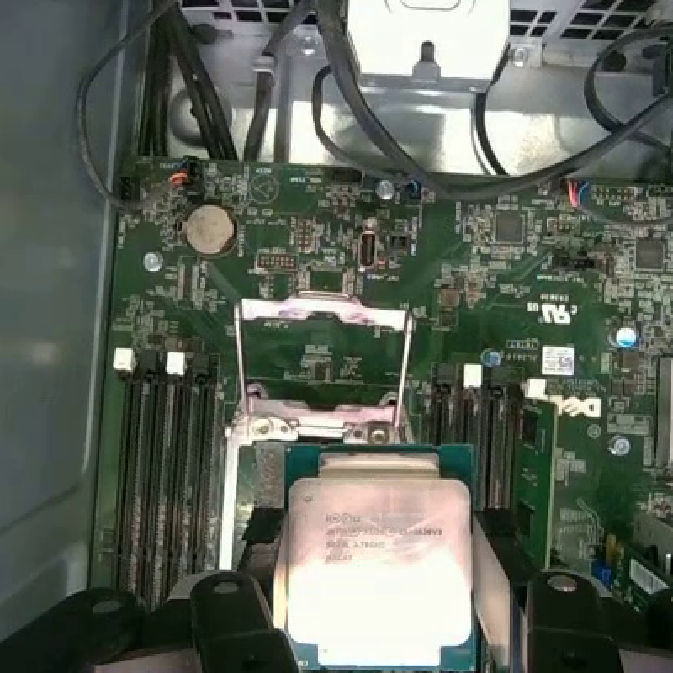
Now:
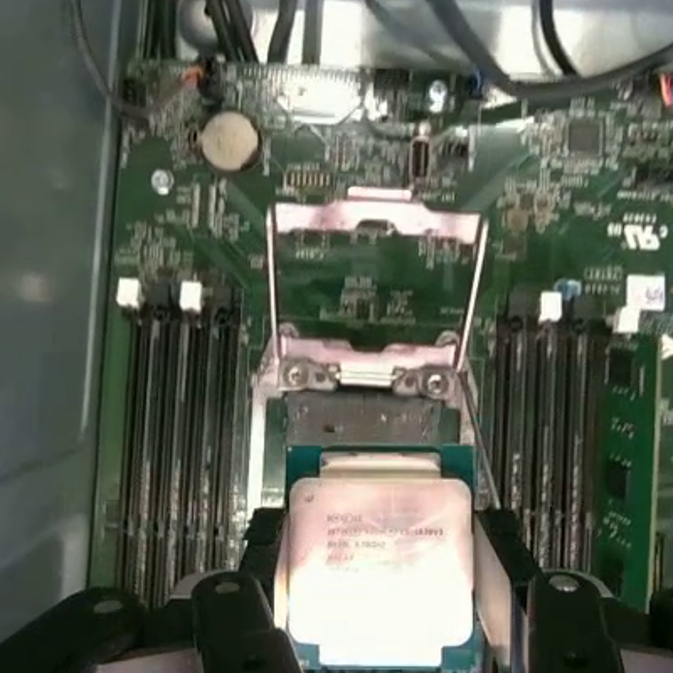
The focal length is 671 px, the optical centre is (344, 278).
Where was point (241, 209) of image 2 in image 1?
[219, 286]
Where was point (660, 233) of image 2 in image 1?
[571, 310]
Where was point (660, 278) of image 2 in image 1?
[570, 348]
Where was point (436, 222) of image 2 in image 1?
[372, 314]
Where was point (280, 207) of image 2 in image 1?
[245, 301]
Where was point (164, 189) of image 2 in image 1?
[154, 268]
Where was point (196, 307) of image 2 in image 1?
[179, 372]
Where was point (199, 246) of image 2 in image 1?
[183, 316]
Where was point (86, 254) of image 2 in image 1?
[88, 322]
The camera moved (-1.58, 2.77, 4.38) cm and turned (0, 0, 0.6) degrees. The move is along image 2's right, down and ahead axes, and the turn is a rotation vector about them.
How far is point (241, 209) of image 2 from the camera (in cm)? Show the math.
Match in image 1: (219, 286)
Lens distortion: small
Without the rotation = (219, 286) rotated by (0, 0, -0.6) degrees = (219, 287)
Disparity in y = 287 - 209 = 78 px
Pixels from centre = 287 - 278 = 9 px
Depth = (focal length · move down - pixels from centre · move ahead) / disparity = (671 · 2.77 - 9 · 4.38) / 78 = (1858.67 - 39.42) / 78 = 1819.25 / 78 = 23.3 cm
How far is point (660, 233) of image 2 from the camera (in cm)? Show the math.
Match in image 1: (571, 310)
Lens distortion: small
Without the rotation = (571, 310) rotated by (0, 0, -0.6) degrees = (571, 308)
Disparity in x = 571 - 660 = -89 px
Pixels from centre = 571 - 344 = 227 px
Depth = (focal length · move right - pixels from centre · move ahead) / disparity = (671 · (-1.58) - 227 · 4.38) / (-89) = (-1060.18 - 994.26) / (-89) = -2054.44 / (-89) = 23.1 cm
